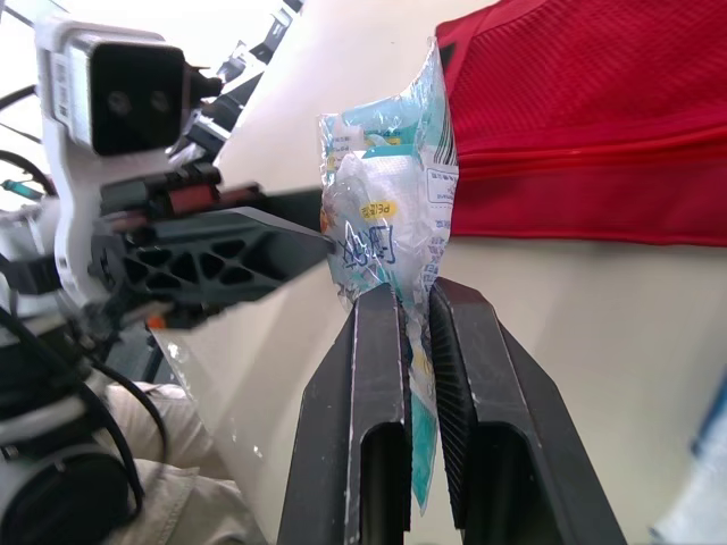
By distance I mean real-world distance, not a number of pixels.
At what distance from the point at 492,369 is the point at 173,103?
0.569 feet

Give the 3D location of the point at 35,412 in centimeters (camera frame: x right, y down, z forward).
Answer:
(-19.5, 8.3, 26.1)

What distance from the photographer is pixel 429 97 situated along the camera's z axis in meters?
0.108

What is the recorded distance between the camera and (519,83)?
0.261 meters

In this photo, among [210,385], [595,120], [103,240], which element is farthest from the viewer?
[210,385]

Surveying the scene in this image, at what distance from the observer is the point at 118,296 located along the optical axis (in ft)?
0.517

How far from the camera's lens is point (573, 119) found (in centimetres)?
22.1

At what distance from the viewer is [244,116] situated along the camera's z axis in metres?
0.656

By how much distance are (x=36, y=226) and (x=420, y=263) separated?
190mm

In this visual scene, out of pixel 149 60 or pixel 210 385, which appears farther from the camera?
pixel 210 385

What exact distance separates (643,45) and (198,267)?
226mm

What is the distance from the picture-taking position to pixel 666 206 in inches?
6.67

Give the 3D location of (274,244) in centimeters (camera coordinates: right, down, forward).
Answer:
(-2.5, -0.8, 12.7)

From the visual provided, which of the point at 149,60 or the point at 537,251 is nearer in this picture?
the point at 149,60

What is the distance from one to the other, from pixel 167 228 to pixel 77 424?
0.210 meters

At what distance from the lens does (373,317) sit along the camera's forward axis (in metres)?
0.079

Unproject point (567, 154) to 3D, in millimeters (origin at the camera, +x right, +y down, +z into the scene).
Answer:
(98, -57, 209)

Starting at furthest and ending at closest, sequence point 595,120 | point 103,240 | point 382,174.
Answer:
point 595,120 > point 103,240 > point 382,174

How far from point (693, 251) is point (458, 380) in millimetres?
153

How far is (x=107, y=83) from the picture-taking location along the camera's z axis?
0.160m

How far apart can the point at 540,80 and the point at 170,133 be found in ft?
0.653

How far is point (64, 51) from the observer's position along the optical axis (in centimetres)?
15.6

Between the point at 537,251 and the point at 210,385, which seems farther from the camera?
the point at 210,385
